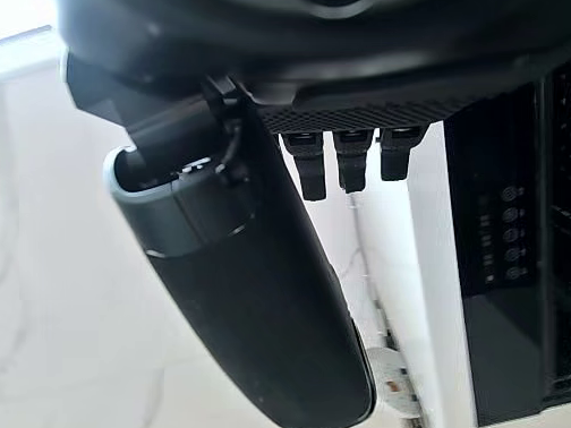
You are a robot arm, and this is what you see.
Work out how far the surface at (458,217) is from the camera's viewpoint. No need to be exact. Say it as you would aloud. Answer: thirty-four centimetres
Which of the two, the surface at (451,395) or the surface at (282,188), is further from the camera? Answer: the surface at (451,395)
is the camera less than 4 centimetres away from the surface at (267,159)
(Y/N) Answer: N
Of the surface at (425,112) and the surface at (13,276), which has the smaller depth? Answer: the surface at (425,112)
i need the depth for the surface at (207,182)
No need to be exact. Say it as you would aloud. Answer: six centimetres
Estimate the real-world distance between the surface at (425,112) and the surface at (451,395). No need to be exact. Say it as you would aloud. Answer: forty-four centimetres
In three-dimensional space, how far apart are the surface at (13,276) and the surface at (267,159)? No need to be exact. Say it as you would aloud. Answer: one hundred three centimetres
